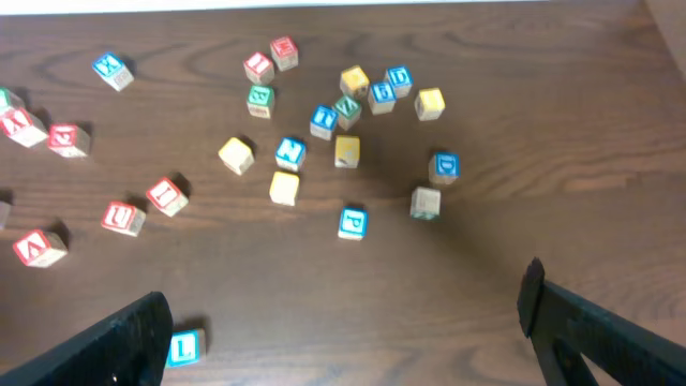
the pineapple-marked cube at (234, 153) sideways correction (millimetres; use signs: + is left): 135
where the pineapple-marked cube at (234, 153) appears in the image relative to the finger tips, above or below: above
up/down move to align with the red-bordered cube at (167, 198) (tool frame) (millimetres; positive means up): -107
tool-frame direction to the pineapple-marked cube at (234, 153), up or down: down
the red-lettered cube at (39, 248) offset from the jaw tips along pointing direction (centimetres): 25
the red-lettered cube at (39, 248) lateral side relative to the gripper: left
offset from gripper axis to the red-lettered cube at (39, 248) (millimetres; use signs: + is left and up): (335, -145)
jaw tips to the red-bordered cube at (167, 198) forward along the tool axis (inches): 12
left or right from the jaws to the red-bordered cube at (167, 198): left
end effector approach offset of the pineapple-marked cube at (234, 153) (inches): 14
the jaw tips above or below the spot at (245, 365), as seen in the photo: above
